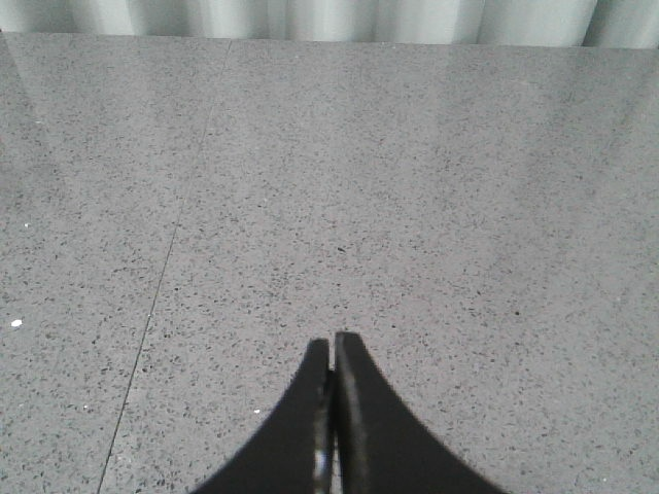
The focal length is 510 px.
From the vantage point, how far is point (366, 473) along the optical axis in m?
0.065

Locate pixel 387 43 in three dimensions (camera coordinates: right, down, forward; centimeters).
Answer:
(7.7, -23.8, 63.5)

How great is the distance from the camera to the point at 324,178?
0.433m

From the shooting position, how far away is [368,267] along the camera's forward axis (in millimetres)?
359

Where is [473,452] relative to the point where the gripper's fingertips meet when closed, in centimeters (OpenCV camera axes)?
(7.4, 8.1, 15.0)

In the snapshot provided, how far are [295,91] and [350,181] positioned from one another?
0.165 metres

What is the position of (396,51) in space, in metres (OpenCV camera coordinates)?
(0.086, -0.223, 0.622)

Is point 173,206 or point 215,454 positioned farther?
point 173,206

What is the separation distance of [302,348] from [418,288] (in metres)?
0.092

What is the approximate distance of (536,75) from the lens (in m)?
0.586

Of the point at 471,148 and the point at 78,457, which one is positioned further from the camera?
the point at 471,148

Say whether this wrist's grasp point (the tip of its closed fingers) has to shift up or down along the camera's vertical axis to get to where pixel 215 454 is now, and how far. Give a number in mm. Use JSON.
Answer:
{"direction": "down", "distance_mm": 80}

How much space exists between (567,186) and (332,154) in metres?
0.205

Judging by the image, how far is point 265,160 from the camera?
0.448 metres

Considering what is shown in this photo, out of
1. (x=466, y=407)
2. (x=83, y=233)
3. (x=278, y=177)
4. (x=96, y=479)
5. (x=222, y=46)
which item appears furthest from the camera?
(x=222, y=46)

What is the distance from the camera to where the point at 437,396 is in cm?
28.9

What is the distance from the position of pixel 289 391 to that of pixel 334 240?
0.291 meters

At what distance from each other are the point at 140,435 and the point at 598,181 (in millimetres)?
406

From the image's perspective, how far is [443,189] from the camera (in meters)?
0.427

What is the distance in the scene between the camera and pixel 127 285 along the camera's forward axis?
0.340 metres

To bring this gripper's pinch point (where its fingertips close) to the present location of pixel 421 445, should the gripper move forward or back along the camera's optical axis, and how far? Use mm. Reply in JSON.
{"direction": "back", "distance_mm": 45}

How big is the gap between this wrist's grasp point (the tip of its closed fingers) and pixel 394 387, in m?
0.187

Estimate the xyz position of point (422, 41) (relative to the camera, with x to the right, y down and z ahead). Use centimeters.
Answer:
(12.3, -24.6, 64.9)

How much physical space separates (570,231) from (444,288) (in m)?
0.125

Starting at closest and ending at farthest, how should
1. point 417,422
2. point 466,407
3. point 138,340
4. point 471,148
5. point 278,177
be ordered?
point 417,422, point 466,407, point 138,340, point 278,177, point 471,148

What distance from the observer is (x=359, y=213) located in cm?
40.1

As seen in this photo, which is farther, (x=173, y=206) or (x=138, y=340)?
(x=173, y=206)
